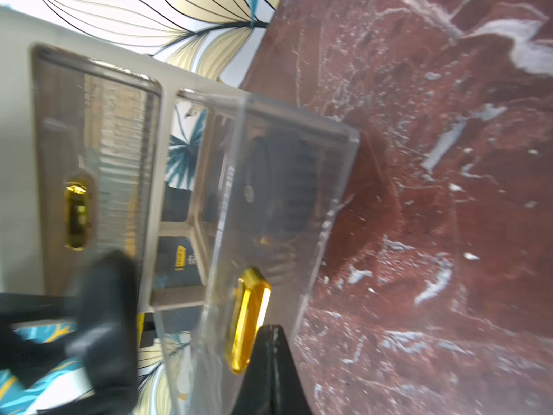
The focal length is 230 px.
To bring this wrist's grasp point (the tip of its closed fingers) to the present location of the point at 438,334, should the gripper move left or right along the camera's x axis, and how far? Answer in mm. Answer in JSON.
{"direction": "right", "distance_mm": 107}

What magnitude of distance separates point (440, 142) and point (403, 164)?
0.027 m

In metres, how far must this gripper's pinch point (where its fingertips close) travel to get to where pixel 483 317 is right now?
0.128

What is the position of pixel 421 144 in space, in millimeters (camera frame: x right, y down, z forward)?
(104, -42, 172)

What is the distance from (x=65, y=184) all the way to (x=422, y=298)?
0.251 meters

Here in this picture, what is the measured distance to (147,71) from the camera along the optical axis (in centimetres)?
14.4

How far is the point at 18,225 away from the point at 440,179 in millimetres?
283

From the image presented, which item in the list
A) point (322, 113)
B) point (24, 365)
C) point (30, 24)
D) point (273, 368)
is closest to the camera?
point (273, 368)

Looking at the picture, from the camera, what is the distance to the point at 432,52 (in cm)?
16.9

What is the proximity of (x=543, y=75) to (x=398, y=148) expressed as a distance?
0.077 metres

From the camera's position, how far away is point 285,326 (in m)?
0.155

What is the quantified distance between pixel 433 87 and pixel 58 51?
0.772 ft

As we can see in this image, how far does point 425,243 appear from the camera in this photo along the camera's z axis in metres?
0.166

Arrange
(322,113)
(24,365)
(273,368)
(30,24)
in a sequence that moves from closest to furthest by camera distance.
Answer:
(273,368) → (30,24) → (24,365) → (322,113)

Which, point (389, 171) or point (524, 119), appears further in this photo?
point (389, 171)

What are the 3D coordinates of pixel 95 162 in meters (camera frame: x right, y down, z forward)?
(-0.121, -0.028, 0.150)

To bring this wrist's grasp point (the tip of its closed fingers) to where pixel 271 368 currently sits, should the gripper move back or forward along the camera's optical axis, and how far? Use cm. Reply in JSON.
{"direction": "back", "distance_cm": 2.4}

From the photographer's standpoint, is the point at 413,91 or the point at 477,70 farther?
the point at 413,91

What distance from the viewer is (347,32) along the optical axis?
0.782ft

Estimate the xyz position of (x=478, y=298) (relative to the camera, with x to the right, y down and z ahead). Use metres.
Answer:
(0.117, 0.049, 0.141)

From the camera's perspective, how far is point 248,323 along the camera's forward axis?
106 millimetres

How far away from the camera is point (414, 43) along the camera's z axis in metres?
0.180

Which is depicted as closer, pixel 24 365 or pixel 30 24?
pixel 30 24

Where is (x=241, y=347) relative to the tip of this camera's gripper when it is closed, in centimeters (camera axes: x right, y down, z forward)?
(-1.3, 1.2, 1.3)

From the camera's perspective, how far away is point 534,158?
125 millimetres

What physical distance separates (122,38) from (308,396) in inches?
22.90

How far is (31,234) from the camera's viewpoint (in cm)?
15.2
